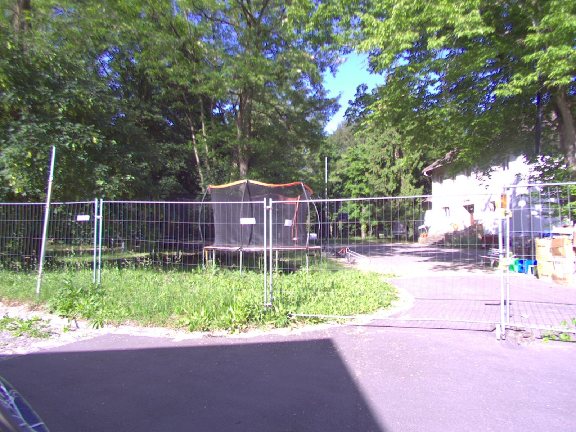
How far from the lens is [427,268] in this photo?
14509 millimetres

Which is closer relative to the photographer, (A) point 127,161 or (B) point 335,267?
(A) point 127,161

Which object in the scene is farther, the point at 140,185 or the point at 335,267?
the point at 335,267

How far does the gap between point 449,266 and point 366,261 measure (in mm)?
3986

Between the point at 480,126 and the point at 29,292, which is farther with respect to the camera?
the point at 480,126

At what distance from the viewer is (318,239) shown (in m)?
11.5

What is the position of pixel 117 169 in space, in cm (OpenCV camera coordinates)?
(-440, -118, 934)

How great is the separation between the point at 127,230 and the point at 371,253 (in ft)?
58.1

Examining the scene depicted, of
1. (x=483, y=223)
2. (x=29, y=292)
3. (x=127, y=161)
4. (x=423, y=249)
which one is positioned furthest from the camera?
(x=483, y=223)

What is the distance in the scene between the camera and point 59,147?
26.5 ft

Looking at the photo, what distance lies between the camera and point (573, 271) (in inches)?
364

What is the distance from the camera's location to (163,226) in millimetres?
11616

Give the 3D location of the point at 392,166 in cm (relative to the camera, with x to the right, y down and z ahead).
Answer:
(1130, -523, 3859)

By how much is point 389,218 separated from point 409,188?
344 centimetres

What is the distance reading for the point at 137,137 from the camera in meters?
11.3

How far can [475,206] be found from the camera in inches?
1194

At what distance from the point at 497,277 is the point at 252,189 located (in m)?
14.1

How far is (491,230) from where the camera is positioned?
28189 millimetres

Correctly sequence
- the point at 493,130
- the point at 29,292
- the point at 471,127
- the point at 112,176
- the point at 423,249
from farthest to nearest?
1. the point at 423,249
2. the point at 493,130
3. the point at 471,127
4. the point at 112,176
5. the point at 29,292

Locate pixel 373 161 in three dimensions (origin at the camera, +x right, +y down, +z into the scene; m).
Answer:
(9.63, -5.98, 40.07)

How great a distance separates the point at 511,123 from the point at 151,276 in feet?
42.8

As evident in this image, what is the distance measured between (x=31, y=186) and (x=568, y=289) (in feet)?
41.1

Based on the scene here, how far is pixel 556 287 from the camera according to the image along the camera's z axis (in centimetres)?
871
